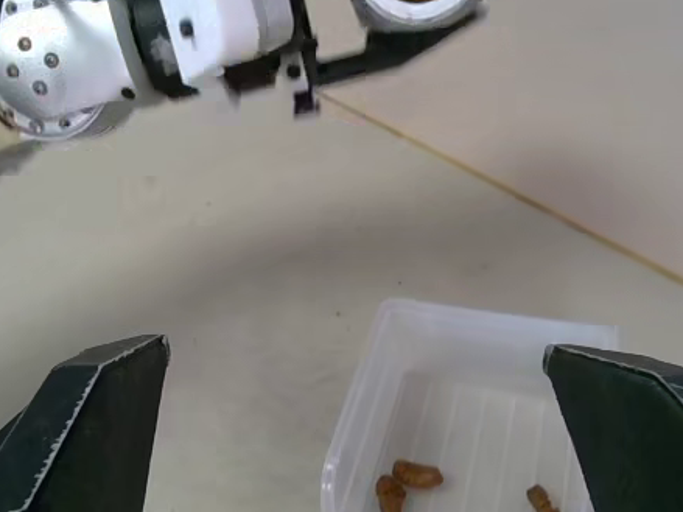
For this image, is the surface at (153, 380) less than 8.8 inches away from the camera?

Yes

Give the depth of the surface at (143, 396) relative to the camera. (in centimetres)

About 8.7 centimetres

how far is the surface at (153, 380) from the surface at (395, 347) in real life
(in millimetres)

About 234 millimetres

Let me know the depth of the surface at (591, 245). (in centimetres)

About 36.0 centimetres

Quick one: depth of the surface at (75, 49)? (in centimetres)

About 22.7 centimetres

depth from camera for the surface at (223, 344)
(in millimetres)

About 341 millimetres

